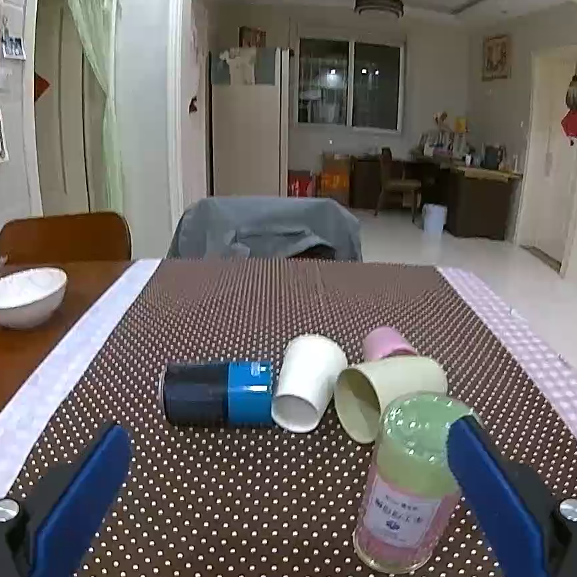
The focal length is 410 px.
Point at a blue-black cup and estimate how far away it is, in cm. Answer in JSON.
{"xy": [217, 394], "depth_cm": 38.5}
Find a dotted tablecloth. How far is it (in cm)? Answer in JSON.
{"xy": [217, 531], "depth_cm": 29.8}
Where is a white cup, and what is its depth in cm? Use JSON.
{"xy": [307, 384], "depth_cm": 39.8}
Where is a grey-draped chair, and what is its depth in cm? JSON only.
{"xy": [267, 230], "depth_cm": 109.7}
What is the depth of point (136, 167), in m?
2.257
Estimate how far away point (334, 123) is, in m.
4.802
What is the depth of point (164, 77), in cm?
207.8
